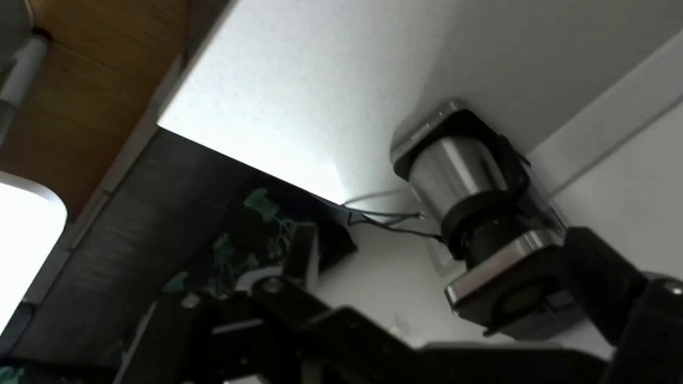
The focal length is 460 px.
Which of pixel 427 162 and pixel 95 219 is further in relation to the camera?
pixel 95 219

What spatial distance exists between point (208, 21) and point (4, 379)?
1.642 m

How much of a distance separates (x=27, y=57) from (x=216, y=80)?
1115 millimetres

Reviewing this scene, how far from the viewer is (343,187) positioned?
87.7 centimetres

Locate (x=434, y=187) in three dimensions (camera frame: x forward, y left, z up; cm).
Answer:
(76.7, -15.8, 0.8)

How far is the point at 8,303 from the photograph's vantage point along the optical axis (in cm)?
115.8

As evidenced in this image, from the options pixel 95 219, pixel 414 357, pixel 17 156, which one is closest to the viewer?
pixel 414 357

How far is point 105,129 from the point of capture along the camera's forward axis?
1683mm

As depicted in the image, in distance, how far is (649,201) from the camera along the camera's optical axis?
742 millimetres

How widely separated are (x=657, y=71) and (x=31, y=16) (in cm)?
160.7

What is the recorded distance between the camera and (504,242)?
62.6 cm

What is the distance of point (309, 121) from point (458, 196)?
0.890ft

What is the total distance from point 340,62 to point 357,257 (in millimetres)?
671

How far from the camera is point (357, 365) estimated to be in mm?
81

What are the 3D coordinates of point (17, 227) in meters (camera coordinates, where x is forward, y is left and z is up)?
(0.995, 0.696, -0.076)

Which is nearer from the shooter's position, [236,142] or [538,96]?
[236,142]

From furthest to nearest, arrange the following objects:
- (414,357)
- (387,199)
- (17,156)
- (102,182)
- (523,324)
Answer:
1. (102,182)
2. (17,156)
3. (387,199)
4. (523,324)
5. (414,357)

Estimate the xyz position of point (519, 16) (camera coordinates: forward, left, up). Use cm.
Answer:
(69.2, -27.3, 26.9)

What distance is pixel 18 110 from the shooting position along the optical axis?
1499 mm

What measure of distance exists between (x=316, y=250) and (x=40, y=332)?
1.874 metres

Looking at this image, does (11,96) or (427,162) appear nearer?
(427,162)

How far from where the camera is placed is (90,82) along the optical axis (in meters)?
1.546

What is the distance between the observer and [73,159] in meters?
1.738
